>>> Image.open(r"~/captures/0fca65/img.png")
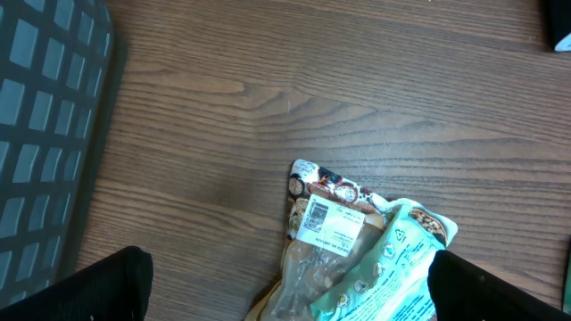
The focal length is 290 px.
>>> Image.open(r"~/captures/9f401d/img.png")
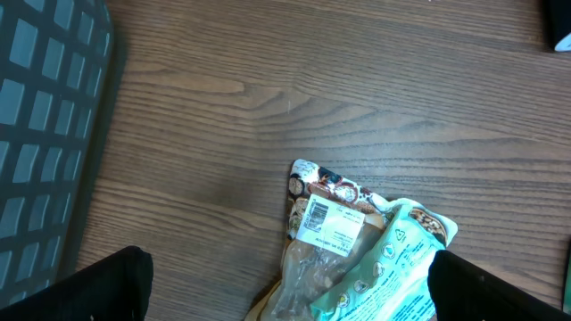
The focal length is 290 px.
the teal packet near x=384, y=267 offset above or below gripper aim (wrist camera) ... 10.0 cm down
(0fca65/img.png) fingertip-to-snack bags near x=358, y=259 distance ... 16.4 cm
